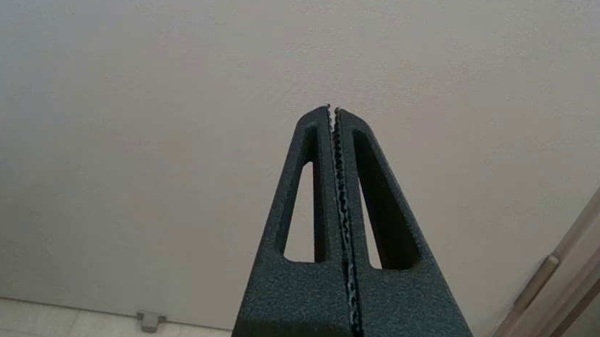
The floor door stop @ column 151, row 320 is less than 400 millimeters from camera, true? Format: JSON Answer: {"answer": false}
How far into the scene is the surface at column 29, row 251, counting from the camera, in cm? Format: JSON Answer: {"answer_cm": 75.1}
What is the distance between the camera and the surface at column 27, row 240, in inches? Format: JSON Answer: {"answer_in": 28.8}
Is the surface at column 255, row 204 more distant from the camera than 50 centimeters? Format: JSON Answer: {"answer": true}
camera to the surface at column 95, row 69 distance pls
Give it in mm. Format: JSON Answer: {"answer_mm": 528}
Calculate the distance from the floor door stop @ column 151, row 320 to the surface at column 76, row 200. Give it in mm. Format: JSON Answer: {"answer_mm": 281}
